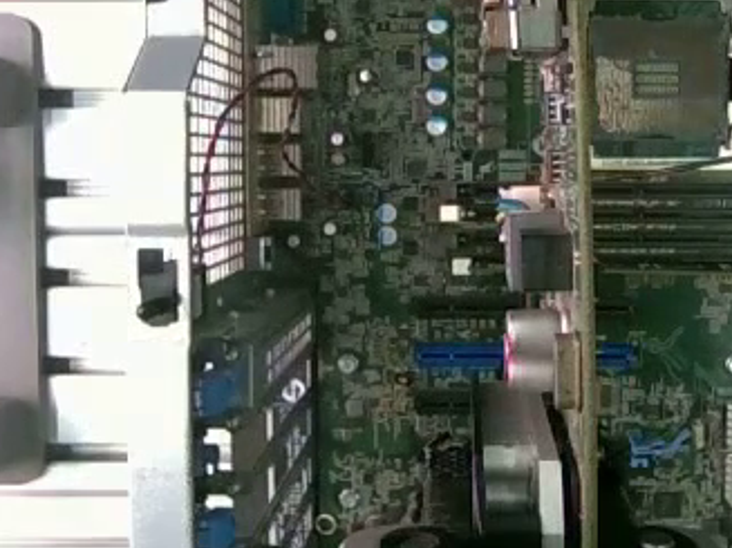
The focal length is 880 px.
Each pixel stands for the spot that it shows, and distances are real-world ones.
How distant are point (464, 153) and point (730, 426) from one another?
0.161 metres

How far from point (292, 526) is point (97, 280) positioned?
146mm

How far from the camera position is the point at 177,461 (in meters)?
0.236

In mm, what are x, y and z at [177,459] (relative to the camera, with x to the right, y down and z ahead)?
(-47, 47, 236)

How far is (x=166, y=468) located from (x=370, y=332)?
155 millimetres

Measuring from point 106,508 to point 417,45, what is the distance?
0.252 meters

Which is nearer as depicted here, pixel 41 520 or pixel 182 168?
pixel 182 168

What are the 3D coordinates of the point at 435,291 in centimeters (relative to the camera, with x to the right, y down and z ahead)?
(3.0, 0.7, 37.4)

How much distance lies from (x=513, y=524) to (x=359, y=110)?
0.900ft

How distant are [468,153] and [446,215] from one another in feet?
0.106

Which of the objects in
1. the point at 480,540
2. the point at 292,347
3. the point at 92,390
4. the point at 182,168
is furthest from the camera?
the point at 92,390

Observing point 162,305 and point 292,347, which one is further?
point 292,347

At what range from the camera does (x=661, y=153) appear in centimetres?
35.3

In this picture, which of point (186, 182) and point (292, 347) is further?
point (292, 347)

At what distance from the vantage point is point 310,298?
37.0 centimetres

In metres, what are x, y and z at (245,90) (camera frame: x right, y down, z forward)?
(-0.044, -0.069, 0.334)

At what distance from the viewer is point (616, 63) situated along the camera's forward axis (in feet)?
1.148

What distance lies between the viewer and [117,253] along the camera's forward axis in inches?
16.13

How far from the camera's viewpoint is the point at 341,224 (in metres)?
0.375

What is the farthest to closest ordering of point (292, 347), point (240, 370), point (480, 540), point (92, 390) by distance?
point (92, 390) → point (292, 347) → point (240, 370) → point (480, 540)

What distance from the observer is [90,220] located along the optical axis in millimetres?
410

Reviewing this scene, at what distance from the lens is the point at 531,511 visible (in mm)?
116

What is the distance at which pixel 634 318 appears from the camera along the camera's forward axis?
364mm
